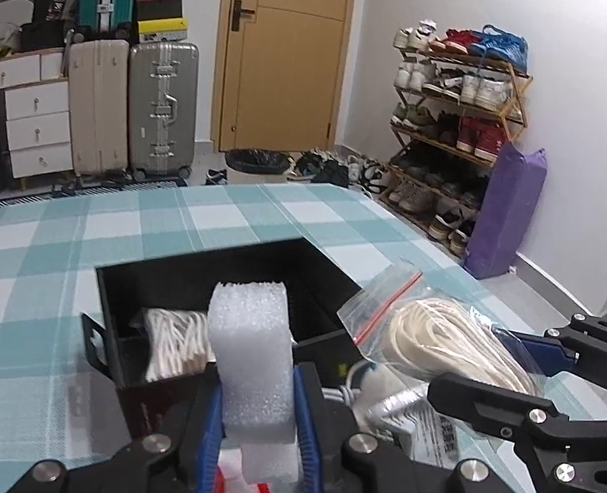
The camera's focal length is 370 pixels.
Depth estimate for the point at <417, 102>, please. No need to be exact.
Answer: about 181 cm
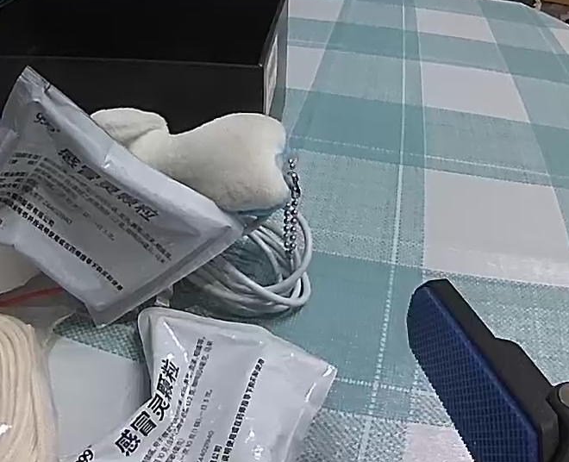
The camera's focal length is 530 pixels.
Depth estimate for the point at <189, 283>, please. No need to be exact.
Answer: about 20 cm
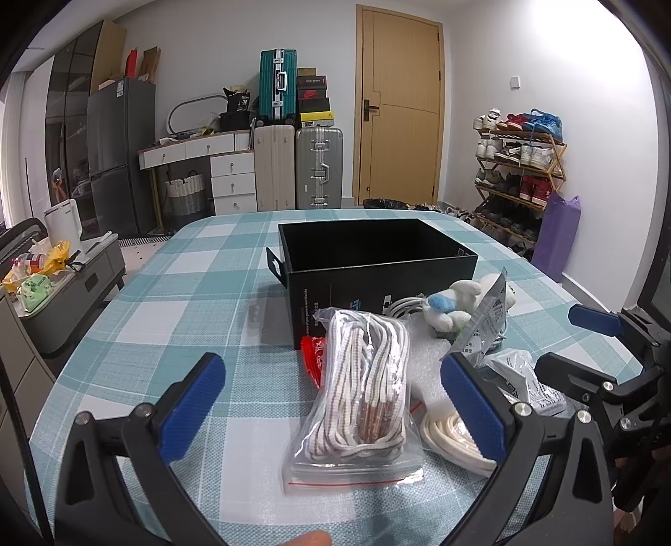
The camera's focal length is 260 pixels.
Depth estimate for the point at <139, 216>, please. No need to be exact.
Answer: about 165 cm
